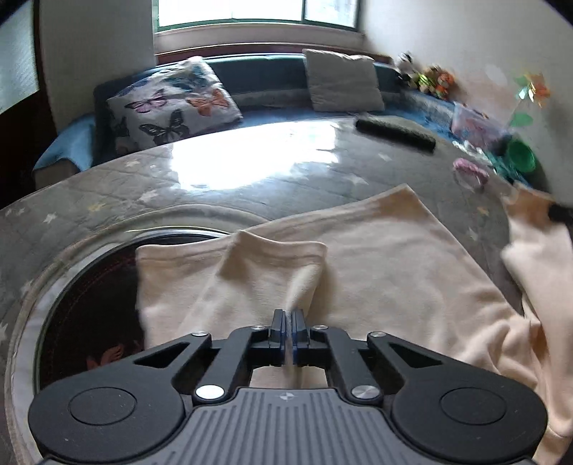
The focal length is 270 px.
Question: Is there a round dark inset in this image?
Answer: Yes

Question: What depth would a depth sensor at the camera report for the spot at (x=328, y=270)?
Answer: Looking through the camera, the spot at (x=328, y=270) is about 8 in away.

Question: How far is the cream garment at pixel (x=394, y=258) from where the picture was taken? (Use NOT_FOUND if it's out of view.)
Answer: Relative to the camera, the cream garment at pixel (x=394, y=258) sits at a depth of 9 in.

Question: camera to the spot at (x=94, y=338) distance pls
Answer: Measured from the camera, the spot at (x=94, y=338) is 6 in away.

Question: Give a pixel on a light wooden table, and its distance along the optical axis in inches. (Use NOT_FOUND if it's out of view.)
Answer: NOT_FOUND

